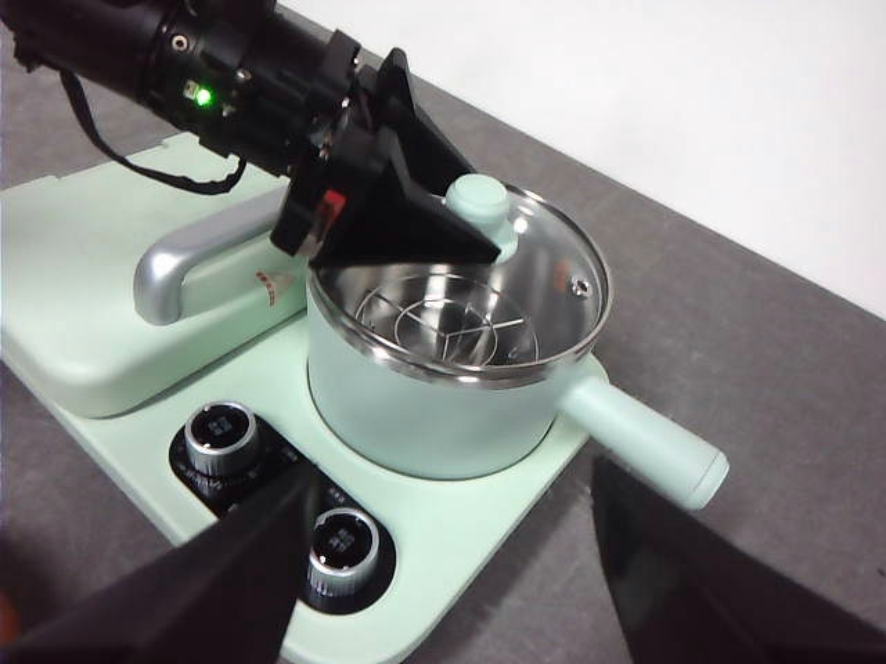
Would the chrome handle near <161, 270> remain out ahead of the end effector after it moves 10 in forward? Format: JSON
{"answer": false}

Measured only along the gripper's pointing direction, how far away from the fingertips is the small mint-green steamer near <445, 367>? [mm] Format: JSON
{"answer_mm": 141}

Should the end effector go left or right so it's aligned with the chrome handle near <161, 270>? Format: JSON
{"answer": "left"}

